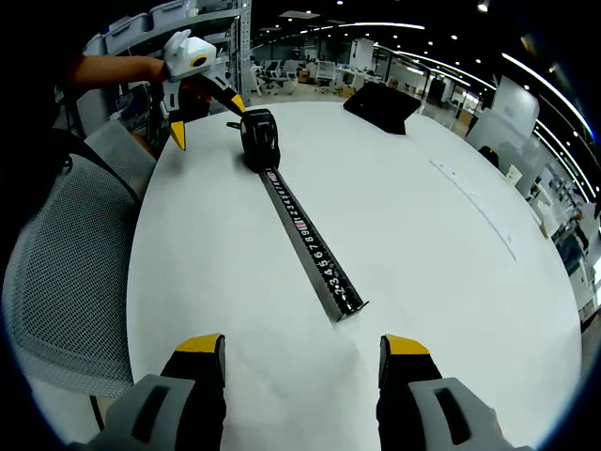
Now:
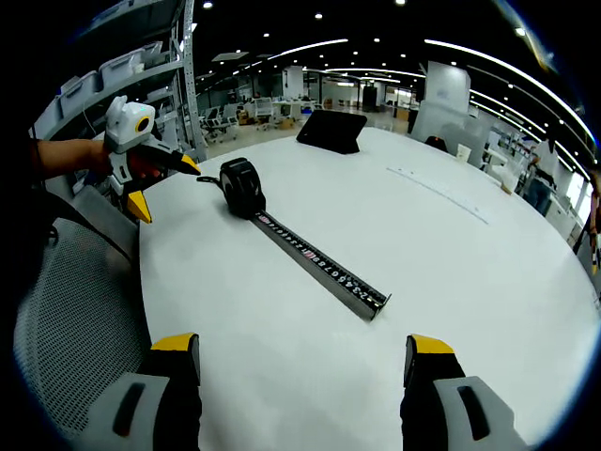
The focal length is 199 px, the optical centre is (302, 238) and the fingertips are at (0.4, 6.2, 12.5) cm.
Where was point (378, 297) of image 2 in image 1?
[355, 298]
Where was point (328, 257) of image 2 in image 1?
[318, 234]
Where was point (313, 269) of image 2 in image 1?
[298, 242]
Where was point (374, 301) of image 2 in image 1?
[347, 301]
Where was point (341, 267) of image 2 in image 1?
[328, 249]
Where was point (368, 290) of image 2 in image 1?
[346, 287]
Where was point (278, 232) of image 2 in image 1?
[279, 193]
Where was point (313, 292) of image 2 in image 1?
[291, 269]
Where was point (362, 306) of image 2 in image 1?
[332, 303]
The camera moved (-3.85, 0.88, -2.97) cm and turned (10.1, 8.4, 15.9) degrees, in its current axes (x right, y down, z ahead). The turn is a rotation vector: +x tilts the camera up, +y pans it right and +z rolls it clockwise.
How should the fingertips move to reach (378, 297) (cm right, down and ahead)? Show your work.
Match in image 1: (355, 298)
Lens distortion: too large to triangulate
Depth ≈ 18.3 cm
Right of the camera ≈ 7.6 cm
Down from the camera ≈ 5.8 cm
From the fingertips = (right, down, depth) - fingertips = (7.6, 5.8, 18.3) - (0.4, 6.2, 12.5) = (7.2, -0.4, 5.8) cm
Is that point where the fingertips would close? no
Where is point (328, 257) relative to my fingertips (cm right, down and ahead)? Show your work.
Match in image 1: (318, 234)
Lens distortion: small
Corrected for the turn = (318, 234) rotated by (-10.1, -8.4, -15.9) degrees = (292, 269)
Disparity in x = 292 - 328 = -36 px
Pixels from centre = 292 - 302 = -10 px
Depth = (focal length · move right - pixels from centre · move ahead) / disparity = (199 · (-3.85) - (-10) · (-2.97)) / (-36) = (-766.15 - 29.7) / (-36) = -795.85 / (-36) = 22.1 cm
Right of the camera = (x - centre x) · depth / focal length = (328 - 302) · 22.1 / 199 = 2.9 cm
Down from the camera = (y - centre y) · depth / focal length = (257 - 238) · 22.1 / 199 = 2.1 cm
From the fingertips = (right, down, depth) - fingertips = (2.9, 2.1, 22.1) - (0.4, 6.2, 12.5) = (2.5, -4.1, 9.6) cm
Is that point where the fingertips would close? no
